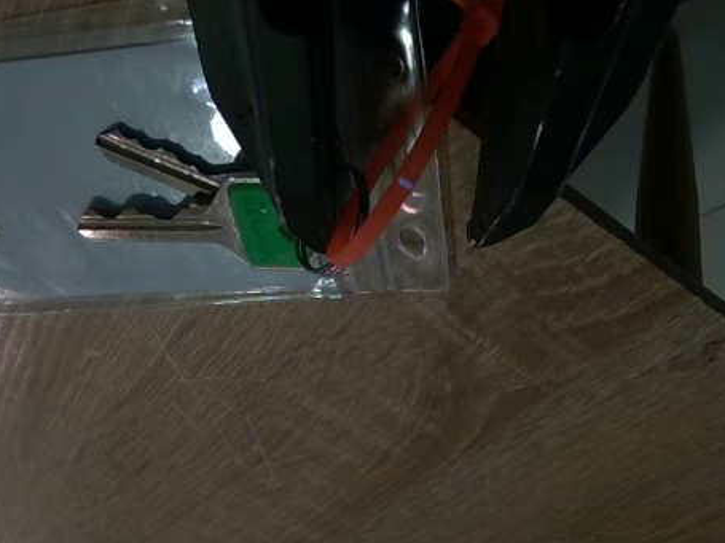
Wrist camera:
Of the pair the keys at pixel x=265, y=225 and the spot at pixel x=545, y=432, the one farther out is the spot at pixel x=545, y=432.
Between the spot at pixel x=228, y=212 and the spot at pixel x=719, y=478, the greater distance from the camera belongs to the spot at pixel x=719, y=478.
A straight line from the keys at pixel x=265, y=225 to the spot at pixel x=545, y=432 would be 3.6 in long.
The camera is separated from the spot at pixel x=174, y=359 by 6.4 in.
When the spot at pixel x=37, y=109 and the spot at pixel x=392, y=505 are compared by distance to the camera, the closer is the spot at pixel x=37, y=109.
